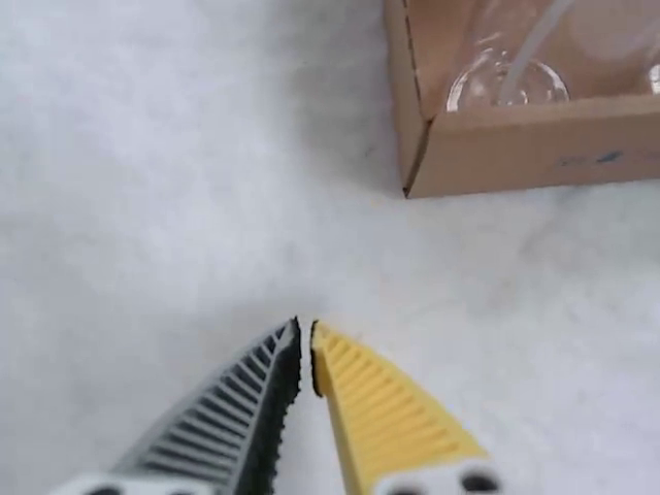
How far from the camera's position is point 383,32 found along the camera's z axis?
7.04 inches

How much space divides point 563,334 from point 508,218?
1.73 inches

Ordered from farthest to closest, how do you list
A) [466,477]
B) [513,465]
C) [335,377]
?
[513,465] → [335,377] → [466,477]

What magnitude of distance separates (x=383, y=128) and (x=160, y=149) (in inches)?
3.33

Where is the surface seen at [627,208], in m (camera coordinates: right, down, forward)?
(0.107, -0.012, 0.165)

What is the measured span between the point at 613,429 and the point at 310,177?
0.14 metres

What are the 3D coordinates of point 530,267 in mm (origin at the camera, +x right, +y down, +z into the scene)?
(73, 8, 164)

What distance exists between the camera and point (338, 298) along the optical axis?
16.7 cm

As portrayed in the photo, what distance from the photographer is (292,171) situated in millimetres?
175

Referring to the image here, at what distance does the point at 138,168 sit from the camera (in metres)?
0.18

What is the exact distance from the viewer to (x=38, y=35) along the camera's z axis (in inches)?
7.22

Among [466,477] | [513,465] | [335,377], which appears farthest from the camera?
[513,465]

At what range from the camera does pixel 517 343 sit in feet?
0.53

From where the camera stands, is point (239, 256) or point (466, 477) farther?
point (239, 256)

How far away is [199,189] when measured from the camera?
175mm

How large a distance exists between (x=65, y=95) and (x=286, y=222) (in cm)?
9.9

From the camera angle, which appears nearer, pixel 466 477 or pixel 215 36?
pixel 466 477

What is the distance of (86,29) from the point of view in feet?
0.60

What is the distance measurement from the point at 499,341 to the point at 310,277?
0.227 feet

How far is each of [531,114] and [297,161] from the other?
88 millimetres

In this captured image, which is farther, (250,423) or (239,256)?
(239,256)

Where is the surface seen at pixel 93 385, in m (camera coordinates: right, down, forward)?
(-0.081, 0.050, 0.168)

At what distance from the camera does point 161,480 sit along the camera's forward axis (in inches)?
3.10
